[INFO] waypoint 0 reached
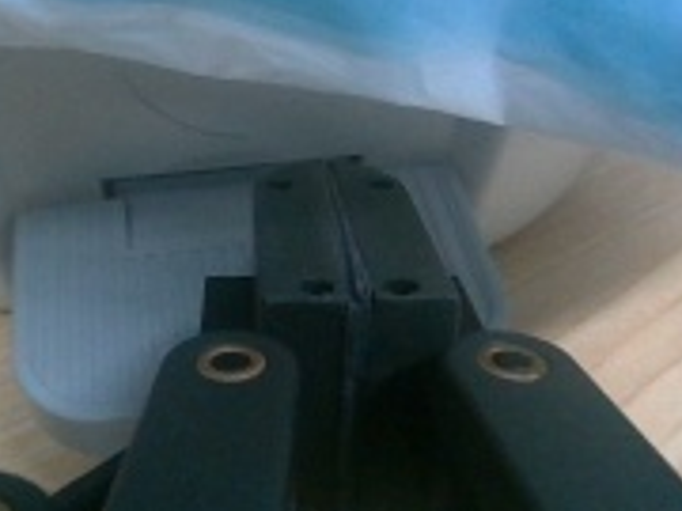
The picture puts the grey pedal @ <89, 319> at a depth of 9.1 cm.
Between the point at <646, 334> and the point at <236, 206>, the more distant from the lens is the point at <646, 334>.
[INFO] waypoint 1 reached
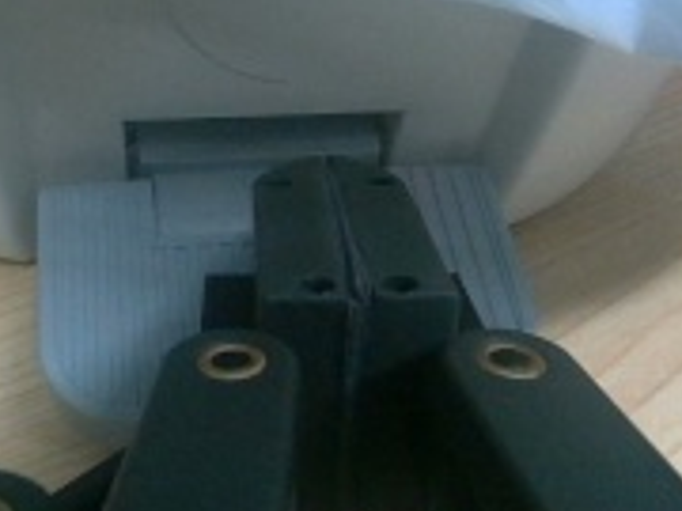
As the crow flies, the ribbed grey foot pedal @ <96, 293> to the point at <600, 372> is 8.5 cm.
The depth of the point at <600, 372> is 13.9 cm.
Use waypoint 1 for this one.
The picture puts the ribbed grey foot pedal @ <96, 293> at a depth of 9.3 cm.
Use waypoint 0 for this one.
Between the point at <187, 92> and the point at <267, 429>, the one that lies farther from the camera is the point at <187, 92>.
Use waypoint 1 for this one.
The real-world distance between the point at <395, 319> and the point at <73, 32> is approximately 5.0 cm.
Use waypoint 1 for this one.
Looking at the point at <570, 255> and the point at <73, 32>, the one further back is the point at <570, 255>.
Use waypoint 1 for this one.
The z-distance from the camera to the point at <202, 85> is 10.6 cm.
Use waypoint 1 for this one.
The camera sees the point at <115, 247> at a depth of 9.6 cm.
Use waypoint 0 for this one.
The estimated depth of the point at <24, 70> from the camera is 9.5 cm.
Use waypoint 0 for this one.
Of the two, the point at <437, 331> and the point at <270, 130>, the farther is the point at <270, 130>.
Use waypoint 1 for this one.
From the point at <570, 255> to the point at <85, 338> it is 9.4 cm.
